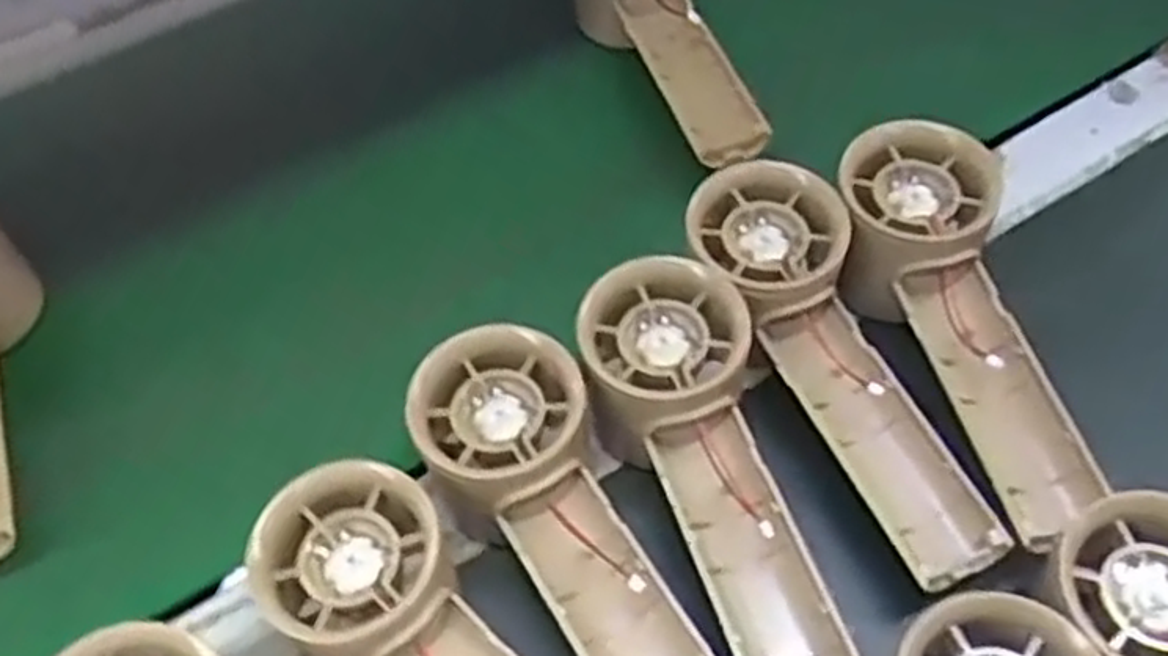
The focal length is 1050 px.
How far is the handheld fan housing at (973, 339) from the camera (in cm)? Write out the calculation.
Endpoints: (886, 121), (1028, 550)
Actual size ≈ 15.7 cm
Size in the image = √((1028 - 886)² + (550 - 121)²) = 452 px
Depth = focal length · actual size / size in the image = 1050 · 15.7 / 452 = 36.5 cm
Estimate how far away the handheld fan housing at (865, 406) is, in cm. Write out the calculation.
Endpoints: (727, 166), (995, 563)
Actual size ≈ 16.6 cm
Size in the image = √((995 - 727)² + (563 - 166)²) = 479 px
Depth = focal length · actual size / size in the image = 1050 · 16.6 / 479 = 36.4 cm
